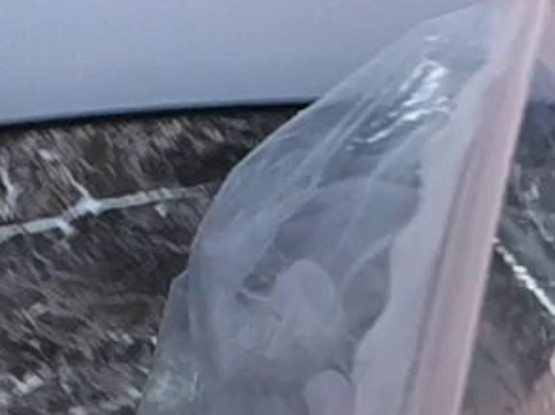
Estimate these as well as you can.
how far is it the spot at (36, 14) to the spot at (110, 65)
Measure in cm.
about 8.1cm

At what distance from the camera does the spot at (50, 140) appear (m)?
about 0.534m

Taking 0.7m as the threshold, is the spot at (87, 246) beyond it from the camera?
no

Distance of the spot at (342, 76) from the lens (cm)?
about 59.1cm

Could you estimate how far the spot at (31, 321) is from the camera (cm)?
about 43.2cm

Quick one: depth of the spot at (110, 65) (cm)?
about 53.7cm

